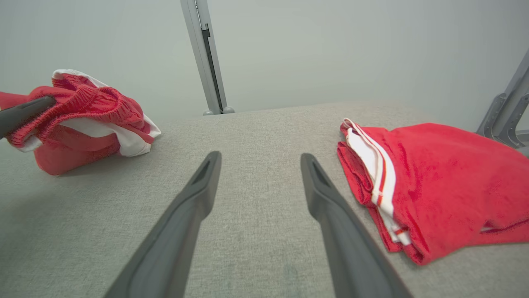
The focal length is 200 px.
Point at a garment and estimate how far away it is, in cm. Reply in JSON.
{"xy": [96, 125], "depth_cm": 22.1}
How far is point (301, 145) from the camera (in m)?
0.278
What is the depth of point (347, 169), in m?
0.228
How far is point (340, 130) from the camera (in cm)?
29.5
